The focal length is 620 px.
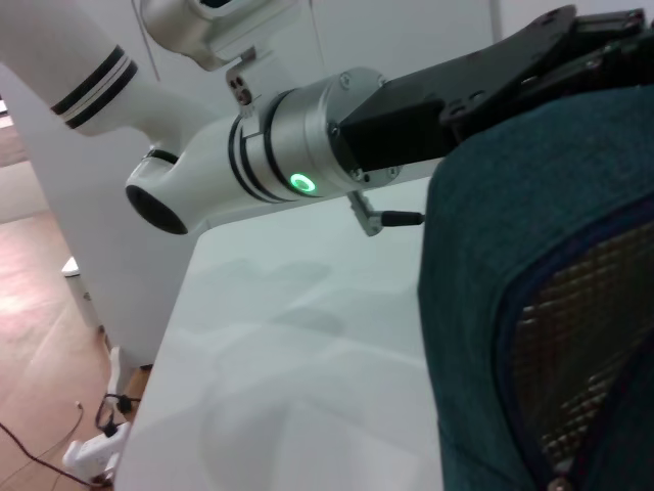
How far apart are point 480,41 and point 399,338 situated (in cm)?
90.2

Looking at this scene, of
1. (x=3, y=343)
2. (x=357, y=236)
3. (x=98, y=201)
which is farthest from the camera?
(x=3, y=343)

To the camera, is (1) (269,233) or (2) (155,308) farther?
(2) (155,308)

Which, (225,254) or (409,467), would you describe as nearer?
(409,467)

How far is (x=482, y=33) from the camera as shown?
3.804 feet

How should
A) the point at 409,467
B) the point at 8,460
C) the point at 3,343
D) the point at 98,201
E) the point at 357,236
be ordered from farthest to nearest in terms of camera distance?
the point at 3,343, the point at 8,460, the point at 98,201, the point at 357,236, the point at 409,467

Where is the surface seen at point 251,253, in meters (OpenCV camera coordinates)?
(-0.080, 0.005, 0.600)

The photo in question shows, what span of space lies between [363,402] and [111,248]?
1.25 m

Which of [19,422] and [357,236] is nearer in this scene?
[357,236]

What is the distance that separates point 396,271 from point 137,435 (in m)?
0.23

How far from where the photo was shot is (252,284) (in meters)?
0.54

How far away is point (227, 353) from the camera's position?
0.45 m

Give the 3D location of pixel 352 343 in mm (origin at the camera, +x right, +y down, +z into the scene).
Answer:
(12, 65, 422)

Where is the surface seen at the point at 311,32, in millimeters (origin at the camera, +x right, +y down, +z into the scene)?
(-42, -395, 1138)

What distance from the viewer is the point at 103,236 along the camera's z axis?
1.46m

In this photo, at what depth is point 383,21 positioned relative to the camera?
1138mm

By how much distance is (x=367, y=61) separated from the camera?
116.7 cm

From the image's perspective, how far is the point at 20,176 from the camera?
3.57 m

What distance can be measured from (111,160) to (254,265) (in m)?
0.91

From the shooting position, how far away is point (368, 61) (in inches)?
45.95

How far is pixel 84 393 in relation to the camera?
6.680 ft

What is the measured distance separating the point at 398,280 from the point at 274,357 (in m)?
0.12

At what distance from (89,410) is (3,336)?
79.1 cm
